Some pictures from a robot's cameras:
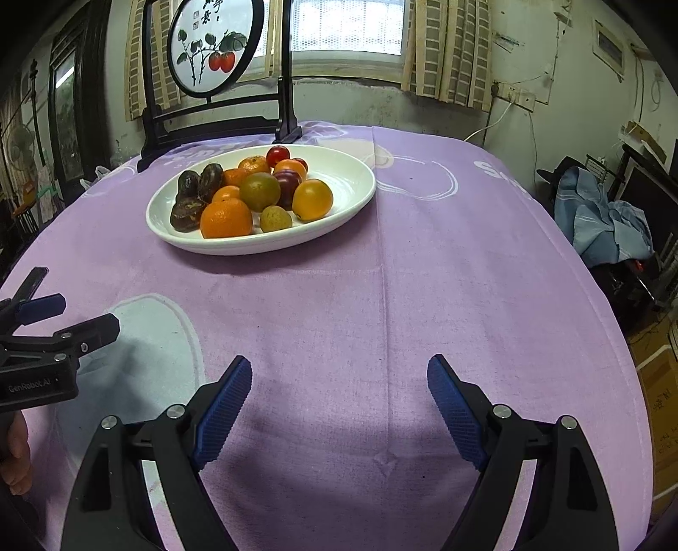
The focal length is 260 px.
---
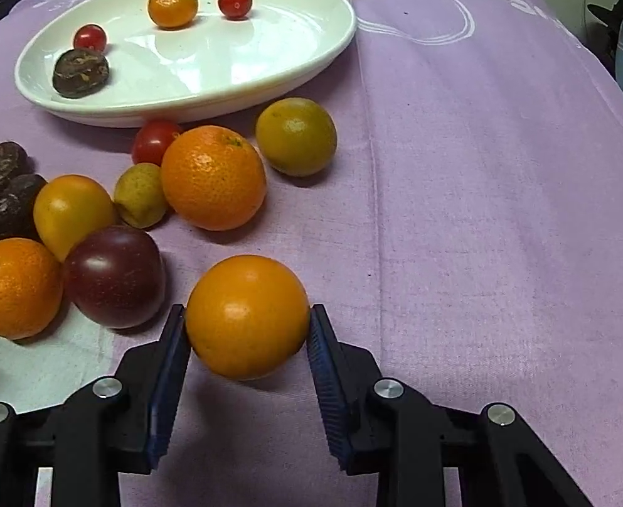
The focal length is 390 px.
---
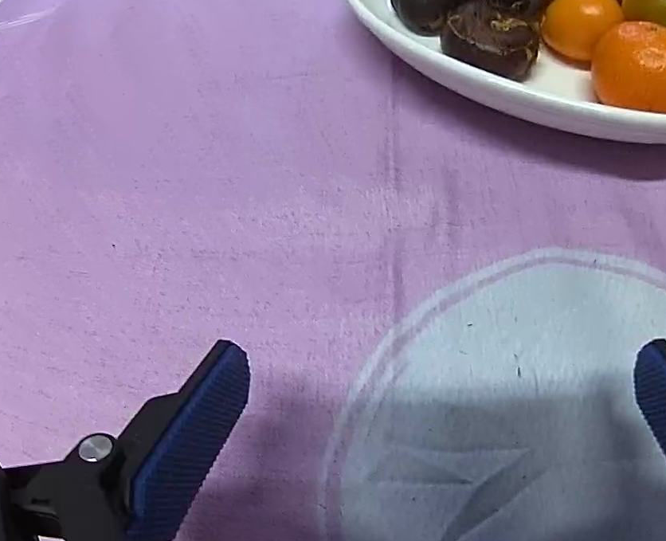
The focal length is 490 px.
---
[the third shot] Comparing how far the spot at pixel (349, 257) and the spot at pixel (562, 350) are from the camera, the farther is the spot at pixel (349, 257).
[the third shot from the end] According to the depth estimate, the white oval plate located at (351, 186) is 283 millimetres from the camera.
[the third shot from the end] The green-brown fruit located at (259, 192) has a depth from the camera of 213 millimetres.
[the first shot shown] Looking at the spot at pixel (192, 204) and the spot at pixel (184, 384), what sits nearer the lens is the spot at pixel (184, 384).
